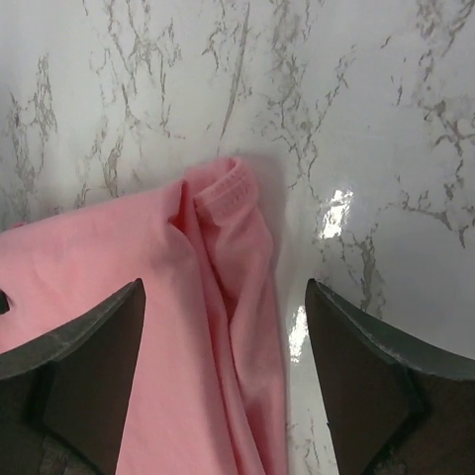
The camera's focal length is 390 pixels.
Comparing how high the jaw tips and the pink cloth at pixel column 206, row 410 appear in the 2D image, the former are higher.
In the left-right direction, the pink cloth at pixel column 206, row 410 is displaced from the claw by 8 mm left.
